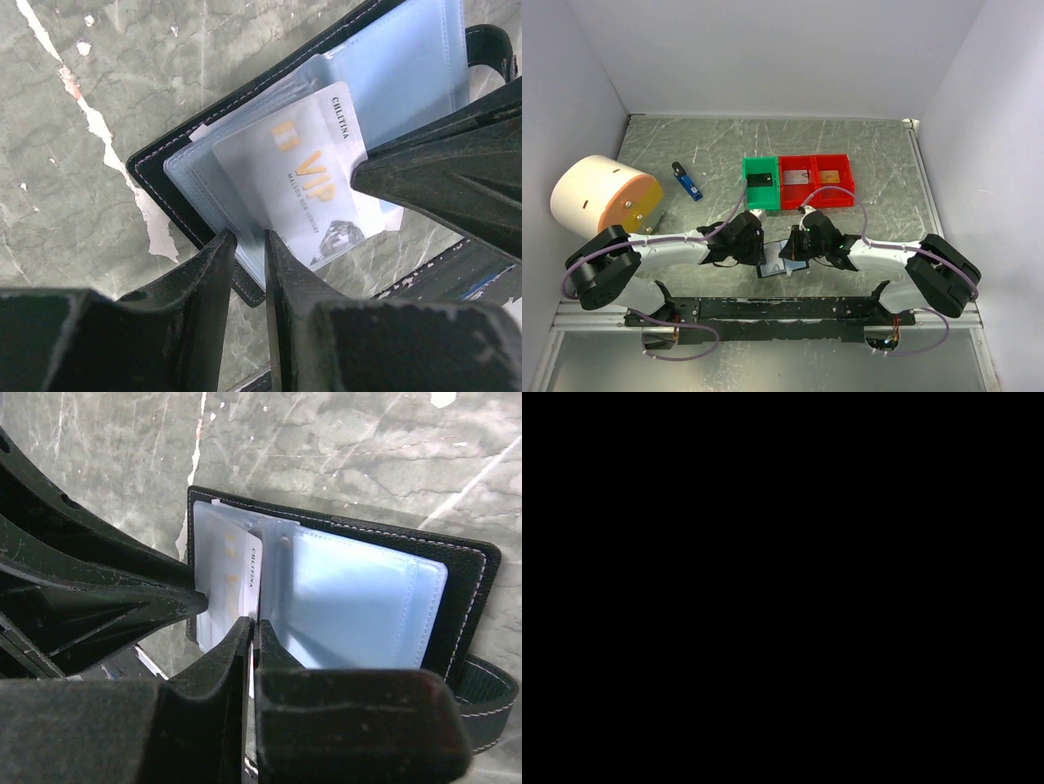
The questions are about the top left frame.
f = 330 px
Question: In this image, which is closer: the grey bench near [96, 72] or the spot at [146, 277]?
Answer: The grey bench near [96, 72] sits closer.

Question: In this image, which is closer: the spot at [390, 232] or the spot at [109, 289]?
Answer: The spot at [109, 289] sits closer.

Question: At what distance from the camera does the spot at [189, 23] appear in mm? A rough figure will do.
Answer: Close to 116 mm.

Question: Let me know the depth of the spot at [305, 71]. Give it in mm. A rough figure will do.
Answer: It's roughly 129 mm from the lens.

Question: How far does the spot at [70, 211] lie from the point of view of this shot in mm? A rough figure will do.
Answer: Looks like 123 mm.

Question: How far is the spot at [154, 131] from me, looking through this camera in mm? A rough figure will do.
Answer: Somewhere near 124 mm.

